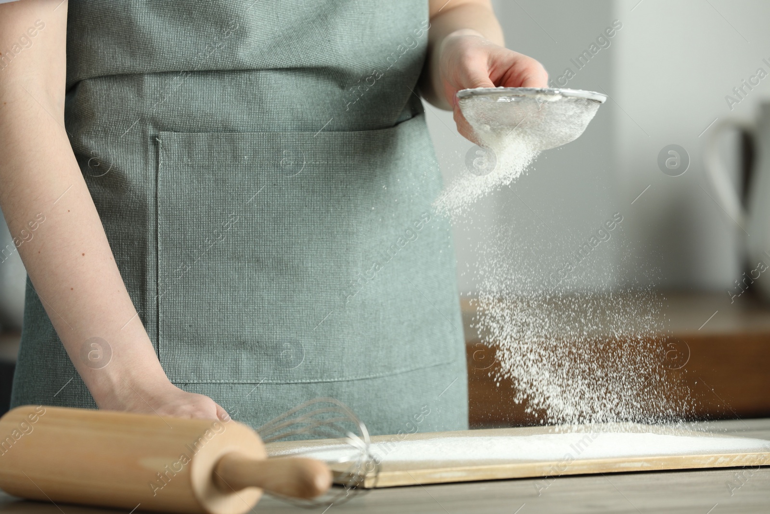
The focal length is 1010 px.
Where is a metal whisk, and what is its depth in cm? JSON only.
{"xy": [327, 428], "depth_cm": 79.4}
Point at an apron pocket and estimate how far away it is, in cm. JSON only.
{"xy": [302, 256], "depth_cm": 78.7}
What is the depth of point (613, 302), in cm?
79.8
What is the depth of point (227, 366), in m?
0.767
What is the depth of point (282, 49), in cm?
78.6
